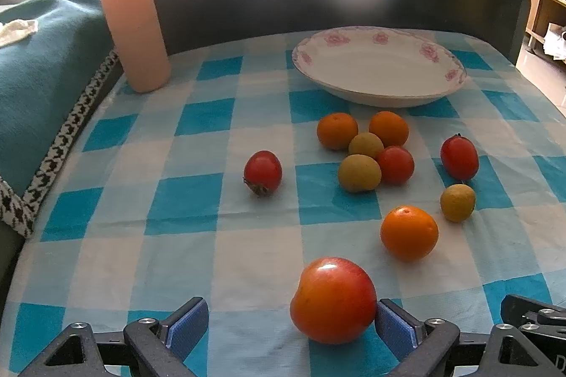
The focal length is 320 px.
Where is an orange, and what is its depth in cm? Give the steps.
Position in the image: (408, 233)
Edges: (393, 256), (424, 210)
Size in pixels = sqrt((424 - 393)^2 + (256 - 210)^2) = 55 px
True size: about 3.2 cm
Distance = focal length * true size / size in pixels = 320 * 3.2 / 55 = 18.6 cm
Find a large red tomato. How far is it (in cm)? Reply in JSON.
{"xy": [334, 300], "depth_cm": 12.9}
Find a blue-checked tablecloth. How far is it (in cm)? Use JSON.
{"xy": [210, 209], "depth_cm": 22.1}
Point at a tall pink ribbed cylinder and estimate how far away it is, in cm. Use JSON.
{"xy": [132, 20], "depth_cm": 25.3}
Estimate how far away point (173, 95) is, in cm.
32.4
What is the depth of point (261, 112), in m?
0.29
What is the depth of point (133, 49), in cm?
28.3
